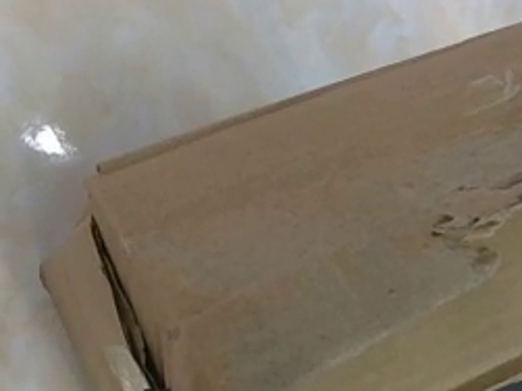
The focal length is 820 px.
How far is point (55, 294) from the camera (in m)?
0.239
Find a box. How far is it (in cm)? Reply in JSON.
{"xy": [367, 252], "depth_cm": 12.2}
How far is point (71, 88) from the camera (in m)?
0.247
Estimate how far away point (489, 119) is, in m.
0.139
